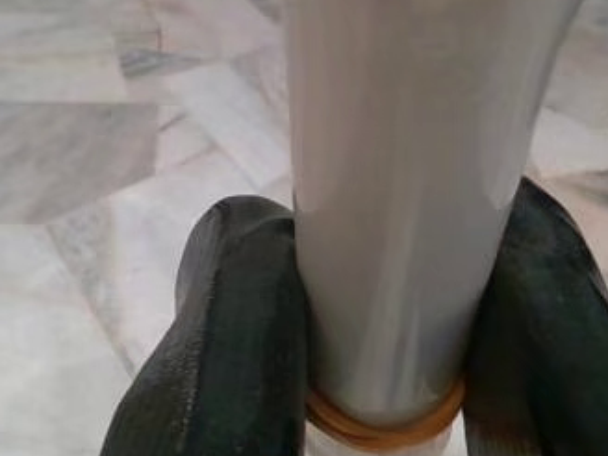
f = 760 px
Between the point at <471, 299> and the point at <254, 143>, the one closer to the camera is the point at <471, 299>.
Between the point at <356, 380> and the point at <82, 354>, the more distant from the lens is the point at <82, 354>.
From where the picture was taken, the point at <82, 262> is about 107.9 cm away.
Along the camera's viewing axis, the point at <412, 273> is 7.1 cm out.
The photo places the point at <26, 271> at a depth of 106.7 cm.
